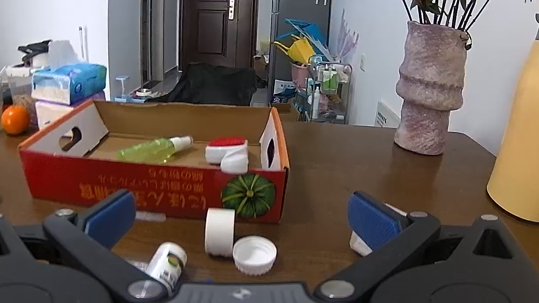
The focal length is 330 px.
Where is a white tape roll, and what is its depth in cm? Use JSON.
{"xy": [220, 220], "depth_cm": 29.5}
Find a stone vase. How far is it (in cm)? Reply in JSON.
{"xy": [431, 83], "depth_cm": 50.8}
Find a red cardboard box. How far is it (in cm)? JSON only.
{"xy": [69, 160], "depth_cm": 33.7}
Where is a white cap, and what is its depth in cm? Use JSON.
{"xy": [255, 253], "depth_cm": 29.0}
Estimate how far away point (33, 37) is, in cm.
274.1
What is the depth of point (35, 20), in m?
2.688
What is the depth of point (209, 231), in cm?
28.9
